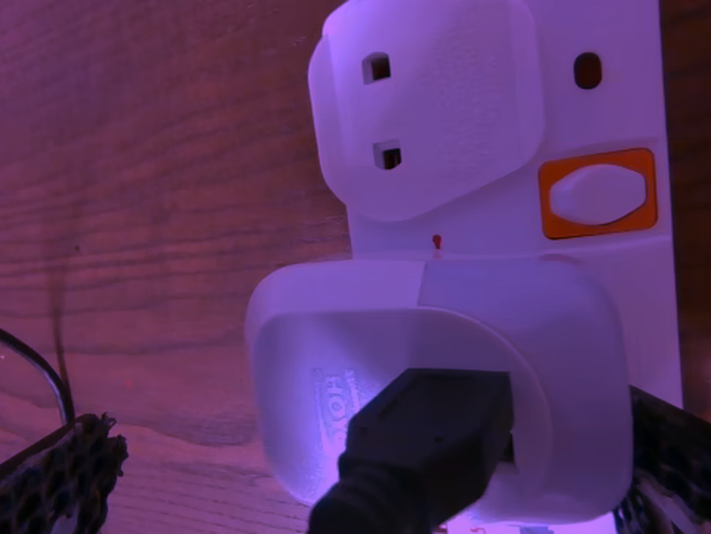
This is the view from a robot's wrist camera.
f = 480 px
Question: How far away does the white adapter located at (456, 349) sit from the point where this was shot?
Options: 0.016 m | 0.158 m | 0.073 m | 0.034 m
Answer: 0.073 m

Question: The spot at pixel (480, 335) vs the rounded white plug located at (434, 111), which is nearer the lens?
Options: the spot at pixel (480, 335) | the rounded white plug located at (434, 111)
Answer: the spot at pixel (480, 335)

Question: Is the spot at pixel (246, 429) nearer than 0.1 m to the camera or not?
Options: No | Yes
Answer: No

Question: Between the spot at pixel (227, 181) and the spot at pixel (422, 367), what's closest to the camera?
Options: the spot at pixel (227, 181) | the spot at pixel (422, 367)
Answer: the spot at pixel (422, 367)

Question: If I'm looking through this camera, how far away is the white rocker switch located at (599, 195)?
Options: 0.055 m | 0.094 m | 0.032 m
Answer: 0.094 m

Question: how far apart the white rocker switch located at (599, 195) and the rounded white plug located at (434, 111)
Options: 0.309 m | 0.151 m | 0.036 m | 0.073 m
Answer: 0.036 m

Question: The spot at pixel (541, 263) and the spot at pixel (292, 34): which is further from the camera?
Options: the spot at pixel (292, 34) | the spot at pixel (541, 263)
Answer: the spot at pixel (292, 34)

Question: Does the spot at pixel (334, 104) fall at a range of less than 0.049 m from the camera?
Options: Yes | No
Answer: No

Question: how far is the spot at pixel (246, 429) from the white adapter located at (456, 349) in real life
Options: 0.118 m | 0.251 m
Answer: 0.118 m

